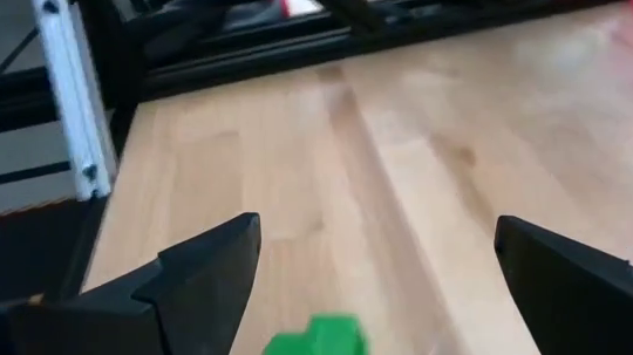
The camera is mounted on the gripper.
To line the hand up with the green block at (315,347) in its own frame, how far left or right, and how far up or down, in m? Shift 0.022 metres left and 0.063 metres down.
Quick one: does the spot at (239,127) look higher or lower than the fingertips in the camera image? The spot at (239,127) is higher in the camera image.
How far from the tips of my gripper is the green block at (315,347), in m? 0.068 metres from the fingertips.
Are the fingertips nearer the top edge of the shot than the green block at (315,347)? Yes.
